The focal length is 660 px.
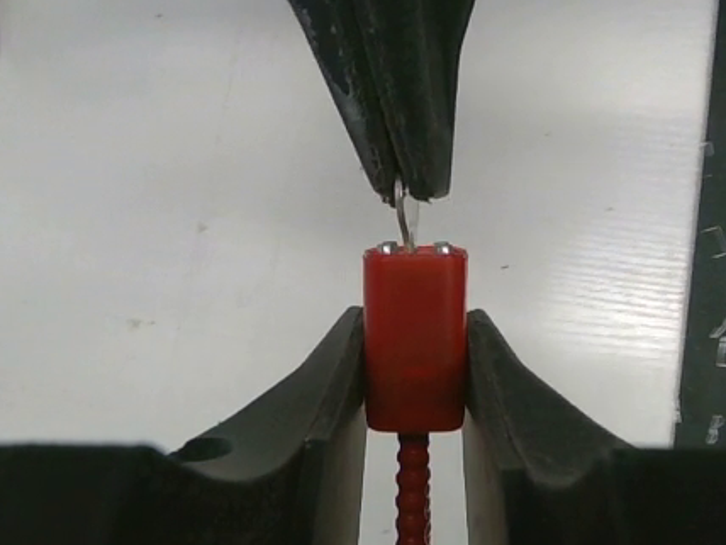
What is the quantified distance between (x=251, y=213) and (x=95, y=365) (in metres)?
0.120

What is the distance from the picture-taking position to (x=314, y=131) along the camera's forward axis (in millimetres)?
338

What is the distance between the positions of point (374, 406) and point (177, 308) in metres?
0.261

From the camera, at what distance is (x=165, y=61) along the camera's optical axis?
37.9cm

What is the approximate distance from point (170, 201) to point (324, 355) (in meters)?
0.274

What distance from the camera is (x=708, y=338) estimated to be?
271 mm

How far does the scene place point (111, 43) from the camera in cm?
39.6

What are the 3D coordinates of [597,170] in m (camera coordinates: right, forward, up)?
(0.104, 0.283, 0.045)

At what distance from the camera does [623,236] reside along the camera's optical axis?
276 mm

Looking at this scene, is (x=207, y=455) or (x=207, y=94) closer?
(x=207, y=455)

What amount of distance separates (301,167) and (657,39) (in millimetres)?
181

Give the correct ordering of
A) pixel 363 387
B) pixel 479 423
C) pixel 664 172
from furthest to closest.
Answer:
pixel 664 172 → pixel 363 387 → pixel 479 423

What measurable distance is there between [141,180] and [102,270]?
0.054 m

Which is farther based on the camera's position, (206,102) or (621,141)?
(206,102)

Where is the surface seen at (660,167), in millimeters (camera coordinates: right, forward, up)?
(129, 273, 46)

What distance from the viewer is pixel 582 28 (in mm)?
292

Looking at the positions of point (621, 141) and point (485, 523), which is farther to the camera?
point (621, 141)

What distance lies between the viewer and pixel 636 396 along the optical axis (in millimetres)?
267

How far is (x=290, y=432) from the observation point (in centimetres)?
8.3

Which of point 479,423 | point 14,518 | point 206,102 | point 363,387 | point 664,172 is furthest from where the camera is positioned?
point 206,102

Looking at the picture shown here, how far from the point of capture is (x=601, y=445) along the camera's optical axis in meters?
0.075

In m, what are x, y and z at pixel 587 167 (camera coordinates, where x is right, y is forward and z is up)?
(0.100, 0.285, 0.047)

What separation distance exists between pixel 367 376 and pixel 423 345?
1.4cm
